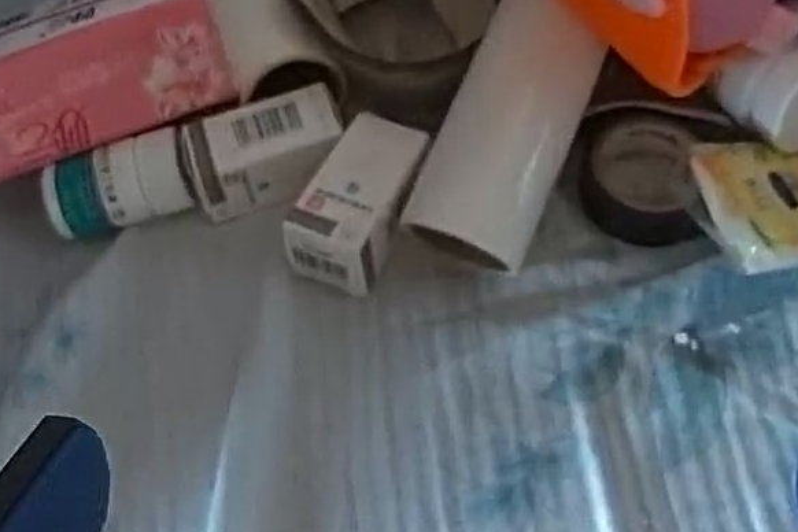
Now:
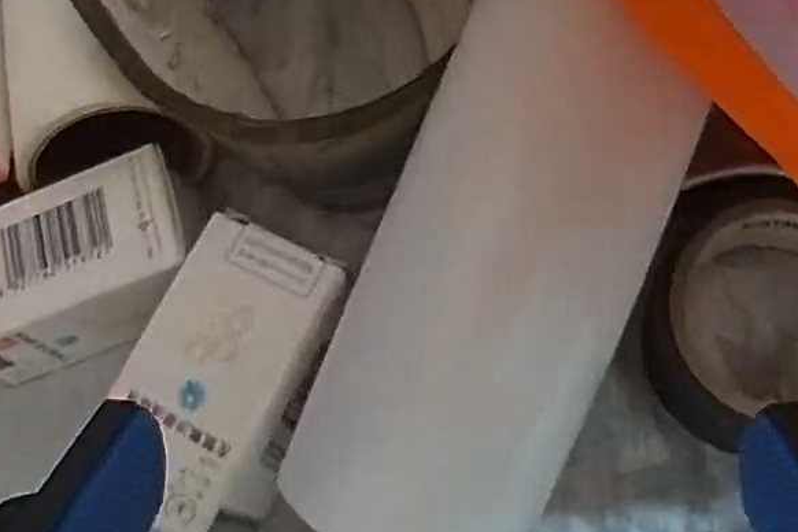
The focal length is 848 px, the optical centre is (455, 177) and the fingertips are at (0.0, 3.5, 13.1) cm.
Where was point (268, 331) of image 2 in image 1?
[389, 163]
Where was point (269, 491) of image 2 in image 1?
[387, 248]
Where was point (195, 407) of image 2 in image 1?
[354, 193]
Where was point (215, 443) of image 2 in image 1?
[366, 209]
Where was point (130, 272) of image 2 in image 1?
[313, 138]
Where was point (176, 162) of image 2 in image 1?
[332, 92]
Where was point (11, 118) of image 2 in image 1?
[243, 62]
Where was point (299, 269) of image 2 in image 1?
[405, 136]
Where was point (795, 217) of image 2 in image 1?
[657, 127]
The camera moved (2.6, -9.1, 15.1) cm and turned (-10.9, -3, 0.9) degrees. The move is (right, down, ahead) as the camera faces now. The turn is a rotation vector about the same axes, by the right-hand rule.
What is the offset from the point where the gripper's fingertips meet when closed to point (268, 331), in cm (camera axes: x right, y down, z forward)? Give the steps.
Match in image 1: (389, 163)
Lens distortion: small
With the camera's turn undone = (389, 163) rotated by (10.9, 3, -0.9) degrees = (431, 0)
Shift in y = 0 - 331 = -331 px
Pixels from centre = 0 - 177 = -177 px
Depth = (focal length * move down - pixels from centre * move ahead) / shift = (848 * (-9.1) - (-177) * 15.1) / (-331) = (-7716.8 - (-2672.7)) / (-331) = -5044.1 / (-331) = 15.2 cm
Right of the camera: about -3.5 cm
Down from the camera: about 2.9 cm
Offset = (right, down, depth) - fingertips = (-3.5, 2.9, 15.2) - (0.0, 3.5, 13.1) = (-3.5, -0.6, 2.1) cm
If I closed now, would that point be between the fingertips? no
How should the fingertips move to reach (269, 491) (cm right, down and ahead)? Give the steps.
Match in image 1: (387, 248)
Lens distortion: noticeable, but triangulation still works here
With the camera's turn undone = (387, 248) rotated by (10.9, 3, -0.9) degrees = (431, 87)
Shift in y = 87 - 491 = -404 px
Pixels from centre = 87 - 177 = -90 px
Depth = (focal length * move down - pixels from centre * move ahead) / shift = (848 * (-9.1) - (-90) * 15.1) / (-404) = (-7716.8 - (-1359)) / (-404) = -6357.8 / (-404) = 15.7 cm
Right of the camera: about -3.7 cm
Down from the camera: about 6.2 cm
Offset = (right, down, depth) - fingertips = (-3.7, 6.2, 15.7) - (0.0, 3.5, 13.1) = (-3.7, 2.7, 2.6) cm
If I closed now, would that point be between the fingertips? no
